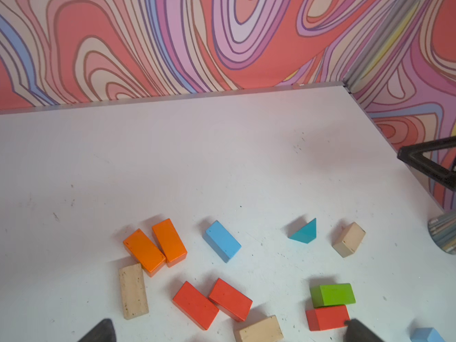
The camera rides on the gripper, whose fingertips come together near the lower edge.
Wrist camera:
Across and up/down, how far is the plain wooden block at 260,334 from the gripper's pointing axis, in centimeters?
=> 4.7 cm right, 20.5 cm down
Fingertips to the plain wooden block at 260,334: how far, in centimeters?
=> 25.2 cm
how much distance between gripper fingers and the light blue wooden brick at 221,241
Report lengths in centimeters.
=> 27.2 cm
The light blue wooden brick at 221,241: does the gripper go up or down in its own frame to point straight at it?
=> down
